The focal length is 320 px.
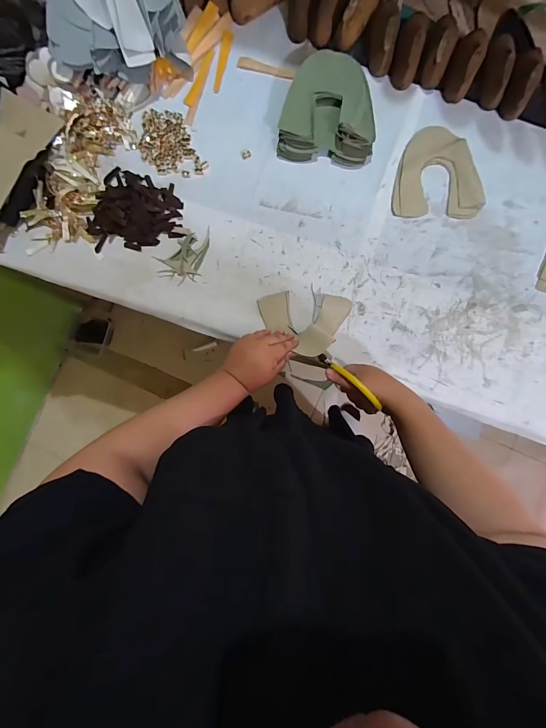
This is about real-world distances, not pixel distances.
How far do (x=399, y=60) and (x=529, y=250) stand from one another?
426mm

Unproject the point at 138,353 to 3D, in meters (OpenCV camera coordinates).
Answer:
(-0.576, -0.044, 1.386)

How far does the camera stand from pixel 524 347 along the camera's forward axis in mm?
599

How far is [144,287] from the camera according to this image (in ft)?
2.003

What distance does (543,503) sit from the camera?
134.4cm

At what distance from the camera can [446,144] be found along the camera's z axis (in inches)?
23.92

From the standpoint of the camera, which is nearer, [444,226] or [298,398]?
[444,226]

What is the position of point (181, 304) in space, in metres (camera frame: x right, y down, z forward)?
(-0.169, -0.110, 0.602)

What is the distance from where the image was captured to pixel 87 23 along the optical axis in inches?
22.07

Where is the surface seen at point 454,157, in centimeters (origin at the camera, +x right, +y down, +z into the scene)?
(33.9, -38.6, 60.7)

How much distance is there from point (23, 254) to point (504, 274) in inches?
35.53

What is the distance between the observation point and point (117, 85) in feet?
1.993

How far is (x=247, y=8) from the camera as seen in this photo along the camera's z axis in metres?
0.610

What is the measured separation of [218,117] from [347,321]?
466mm

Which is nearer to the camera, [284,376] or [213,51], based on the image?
[213,51]

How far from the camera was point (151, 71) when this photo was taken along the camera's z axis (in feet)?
1.981

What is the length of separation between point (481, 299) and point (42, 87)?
0.911 metres

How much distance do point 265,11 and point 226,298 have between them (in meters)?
0.562

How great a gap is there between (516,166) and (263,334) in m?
0.572

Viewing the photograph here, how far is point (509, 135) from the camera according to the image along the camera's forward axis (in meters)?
0.615

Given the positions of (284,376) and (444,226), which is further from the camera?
(284,376)
